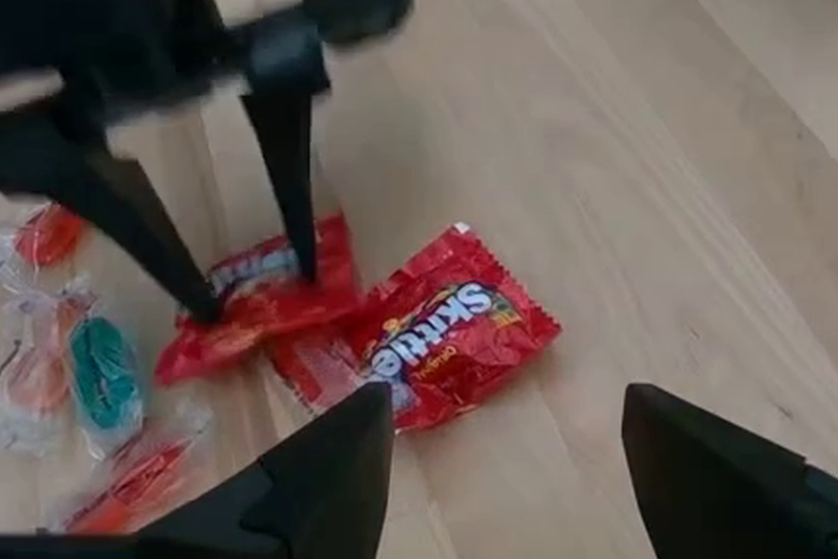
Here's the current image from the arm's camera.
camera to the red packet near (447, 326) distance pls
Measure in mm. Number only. 219
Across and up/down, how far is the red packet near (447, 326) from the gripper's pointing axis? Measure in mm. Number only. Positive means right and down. -13, 31
